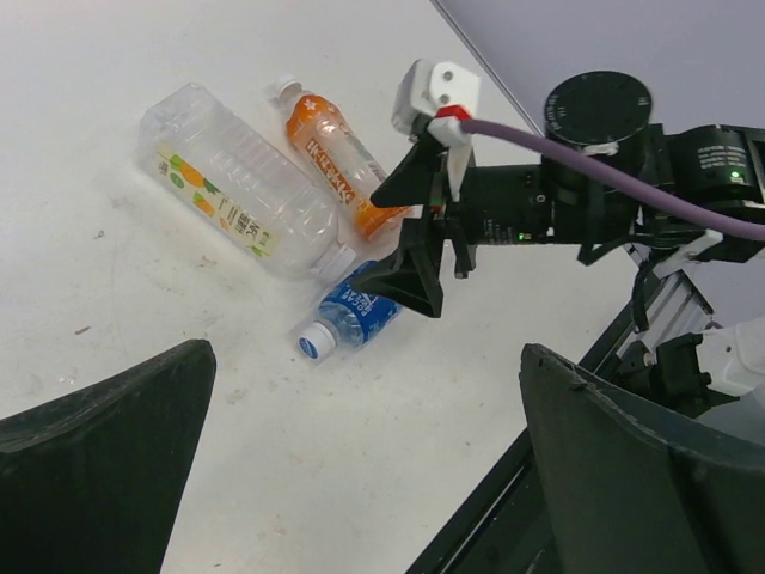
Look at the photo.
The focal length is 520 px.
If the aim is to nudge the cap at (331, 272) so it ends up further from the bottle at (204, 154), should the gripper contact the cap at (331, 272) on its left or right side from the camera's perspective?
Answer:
left
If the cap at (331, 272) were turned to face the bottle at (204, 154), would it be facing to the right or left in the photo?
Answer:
left
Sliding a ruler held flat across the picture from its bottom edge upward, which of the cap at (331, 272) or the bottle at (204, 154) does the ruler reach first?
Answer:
the cap
